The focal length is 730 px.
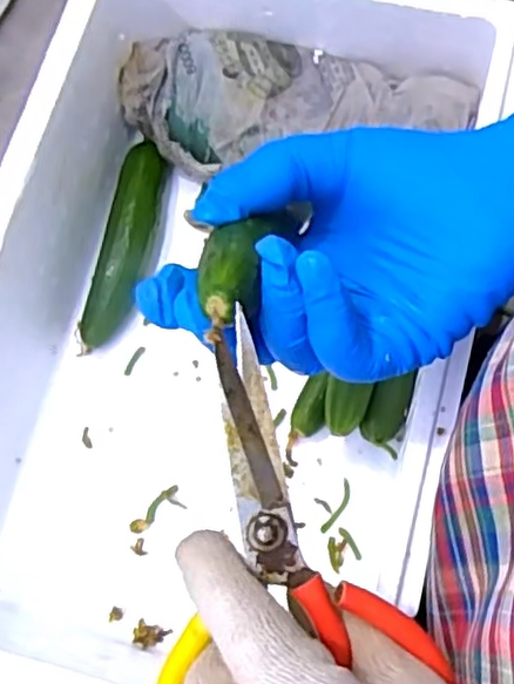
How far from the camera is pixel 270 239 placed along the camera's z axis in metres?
0.241

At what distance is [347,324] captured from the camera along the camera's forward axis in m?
0.247

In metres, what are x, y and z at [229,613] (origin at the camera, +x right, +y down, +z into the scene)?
(-0.009, 0.086, 0.230)

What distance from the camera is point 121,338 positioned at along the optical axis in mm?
486

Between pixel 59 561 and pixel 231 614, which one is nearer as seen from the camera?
pixel 231 614

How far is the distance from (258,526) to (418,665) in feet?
0.235

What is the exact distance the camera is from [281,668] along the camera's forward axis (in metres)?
0.213

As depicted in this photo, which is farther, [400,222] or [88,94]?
[88,94]

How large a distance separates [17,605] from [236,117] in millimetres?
326

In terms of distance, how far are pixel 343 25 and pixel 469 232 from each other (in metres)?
0.238

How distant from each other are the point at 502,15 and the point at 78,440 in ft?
1.178

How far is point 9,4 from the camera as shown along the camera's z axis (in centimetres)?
59.8

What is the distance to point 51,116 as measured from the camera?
0.426m

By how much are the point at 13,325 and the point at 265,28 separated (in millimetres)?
241

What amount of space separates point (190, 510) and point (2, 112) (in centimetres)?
33.8

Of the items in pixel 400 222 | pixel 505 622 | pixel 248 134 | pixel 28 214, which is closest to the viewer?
pixel 505 622

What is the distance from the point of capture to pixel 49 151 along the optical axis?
16.87 inches

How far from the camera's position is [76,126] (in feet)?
1.471

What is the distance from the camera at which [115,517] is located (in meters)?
0.458

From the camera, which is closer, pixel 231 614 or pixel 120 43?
pixel 231 614

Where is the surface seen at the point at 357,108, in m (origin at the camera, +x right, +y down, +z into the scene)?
(0.063, -0.144, 0.452)

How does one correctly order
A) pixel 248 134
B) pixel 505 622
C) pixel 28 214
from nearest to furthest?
1. pixel 505 622
2. pixel 28 214
3. pixel 248 134

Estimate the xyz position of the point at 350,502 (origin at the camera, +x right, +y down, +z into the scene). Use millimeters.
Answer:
(58, 100, 443)
